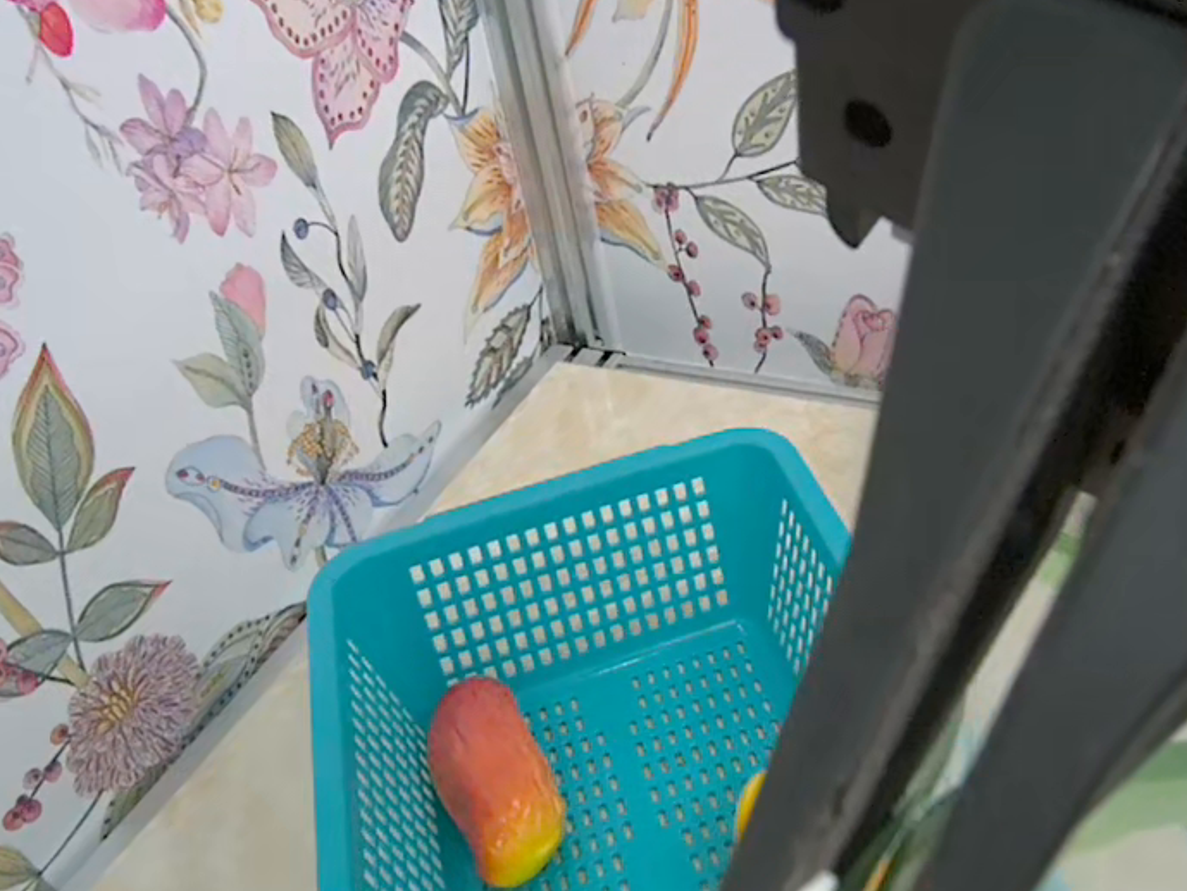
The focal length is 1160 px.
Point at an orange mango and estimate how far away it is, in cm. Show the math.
Location: (493, 776)
Opposite edges: (448, 691), (542, 872)
Apparent size = √((542 - 448)² + (872 - 691)²) = 204 px
Actual size ≈ 10.3 cm
Distance = focal length × actual size / apparent size = 1160 × 10.3 / 204 = 58.6 cm
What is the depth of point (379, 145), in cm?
76.9
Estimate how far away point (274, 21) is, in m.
0.672
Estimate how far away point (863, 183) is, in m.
0.129
